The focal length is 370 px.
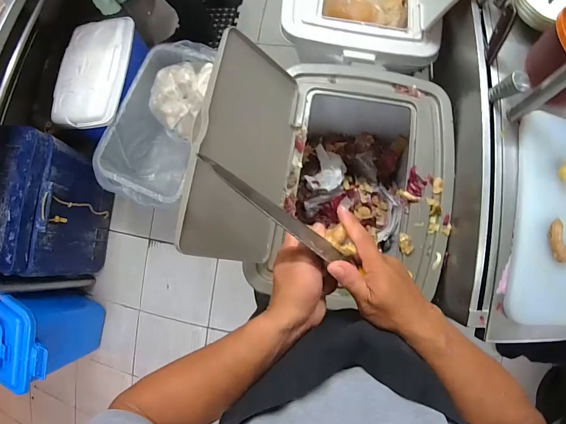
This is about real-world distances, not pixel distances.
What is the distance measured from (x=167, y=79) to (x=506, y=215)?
111.3 centimetres

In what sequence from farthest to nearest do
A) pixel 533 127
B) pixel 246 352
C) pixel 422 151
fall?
1. pixel 422 151
2. pixel 533 127
3. pixel 246 352

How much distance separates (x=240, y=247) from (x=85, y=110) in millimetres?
985

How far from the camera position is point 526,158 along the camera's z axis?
1.581 feet

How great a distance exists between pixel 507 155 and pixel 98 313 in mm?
1493

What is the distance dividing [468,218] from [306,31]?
53.1cm

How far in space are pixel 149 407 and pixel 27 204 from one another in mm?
895

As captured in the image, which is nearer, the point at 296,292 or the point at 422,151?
the point at 296,292

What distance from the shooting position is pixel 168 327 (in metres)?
1.391

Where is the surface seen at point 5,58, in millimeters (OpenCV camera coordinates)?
(-770, -402, 719)

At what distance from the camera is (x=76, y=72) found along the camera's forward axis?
45.16 inches

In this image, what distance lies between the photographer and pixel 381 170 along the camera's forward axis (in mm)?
964

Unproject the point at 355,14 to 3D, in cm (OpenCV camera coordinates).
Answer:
(20.7, -55.1, 90.2)

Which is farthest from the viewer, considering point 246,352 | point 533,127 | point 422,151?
point 422,151

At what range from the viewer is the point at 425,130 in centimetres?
68.8

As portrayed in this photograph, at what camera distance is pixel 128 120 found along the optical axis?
122.5cm

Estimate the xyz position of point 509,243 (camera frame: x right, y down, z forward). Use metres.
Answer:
(0.356, 0.057, 0.494)

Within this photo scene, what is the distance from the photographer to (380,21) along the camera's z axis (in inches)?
35.95

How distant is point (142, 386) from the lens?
35.4 centimetres

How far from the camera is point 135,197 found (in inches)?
45.31

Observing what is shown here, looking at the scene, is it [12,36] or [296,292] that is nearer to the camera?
[296,292]

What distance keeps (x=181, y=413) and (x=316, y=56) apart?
0.748m
